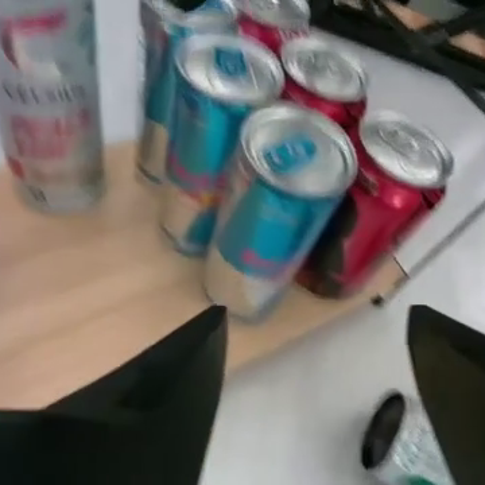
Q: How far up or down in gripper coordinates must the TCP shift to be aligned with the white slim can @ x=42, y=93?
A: up: 2.1in
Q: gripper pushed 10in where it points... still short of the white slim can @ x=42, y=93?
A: no
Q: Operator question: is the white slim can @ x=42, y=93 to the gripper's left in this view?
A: yes
